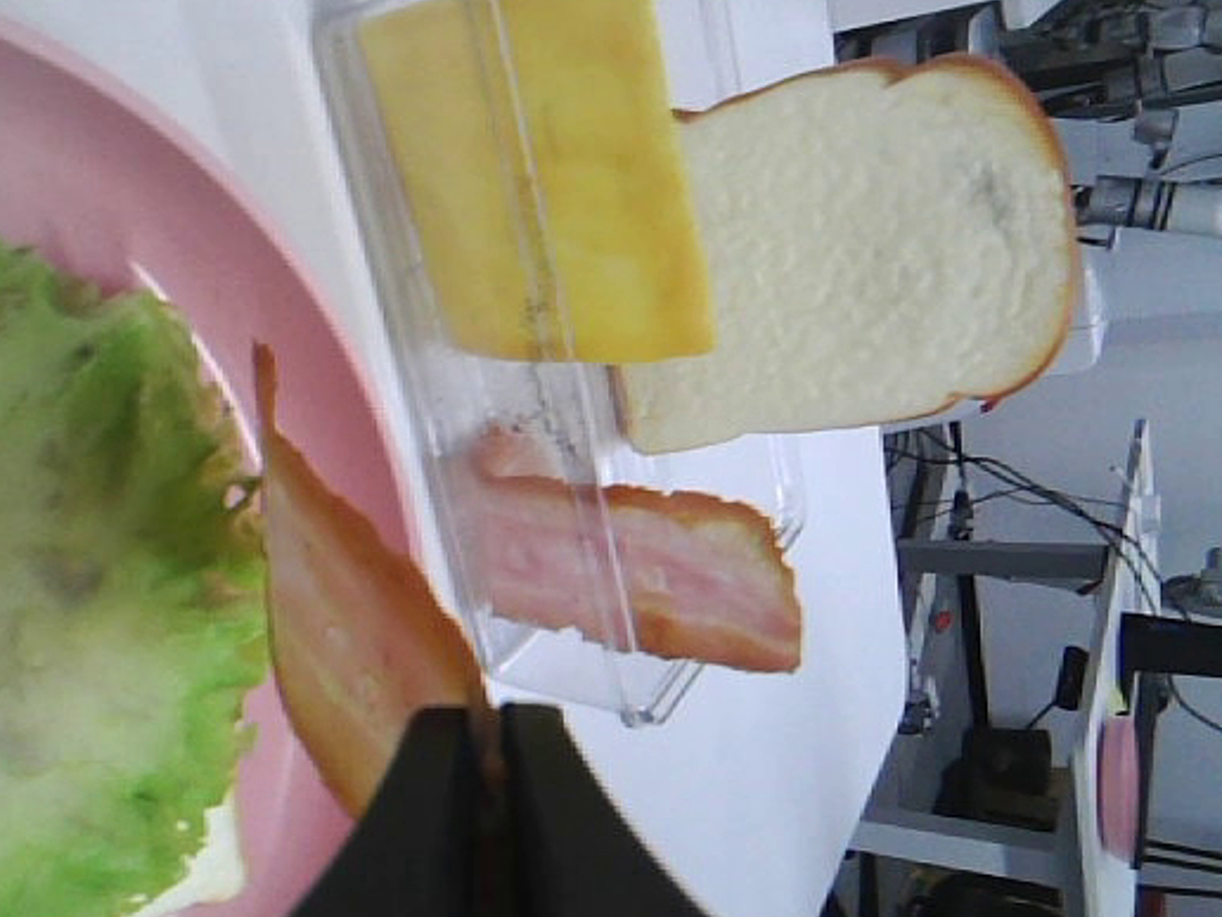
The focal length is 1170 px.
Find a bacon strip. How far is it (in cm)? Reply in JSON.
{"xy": [709, 581], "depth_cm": 26.0}
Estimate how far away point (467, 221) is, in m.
0.26
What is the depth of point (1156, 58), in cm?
182.5
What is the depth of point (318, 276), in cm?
26.8
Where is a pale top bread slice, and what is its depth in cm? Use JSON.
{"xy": [884, 202], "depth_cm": 31.9}
